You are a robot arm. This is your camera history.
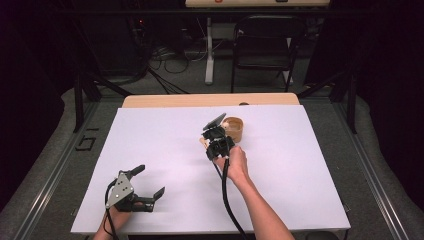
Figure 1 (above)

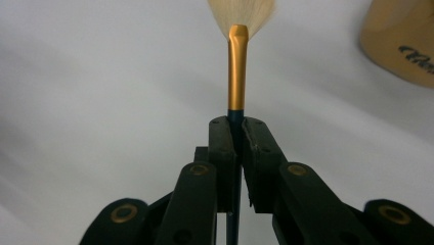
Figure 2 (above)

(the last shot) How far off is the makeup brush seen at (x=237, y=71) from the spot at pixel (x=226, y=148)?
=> About 1.2 inches.
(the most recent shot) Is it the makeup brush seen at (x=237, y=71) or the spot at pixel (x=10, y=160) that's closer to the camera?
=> The makeup brush seen at (x=237, y=71).
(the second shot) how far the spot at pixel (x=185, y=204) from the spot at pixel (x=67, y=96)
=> About 7.5 inches.
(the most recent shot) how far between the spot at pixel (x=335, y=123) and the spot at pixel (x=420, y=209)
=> About 3.0 inches.
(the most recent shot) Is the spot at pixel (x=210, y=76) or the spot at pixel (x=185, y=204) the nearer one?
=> The spot at pixel (x=185, y=204).
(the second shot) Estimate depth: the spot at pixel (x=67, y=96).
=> About 7.4 inches.
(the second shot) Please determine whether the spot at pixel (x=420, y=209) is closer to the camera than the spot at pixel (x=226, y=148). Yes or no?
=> No.
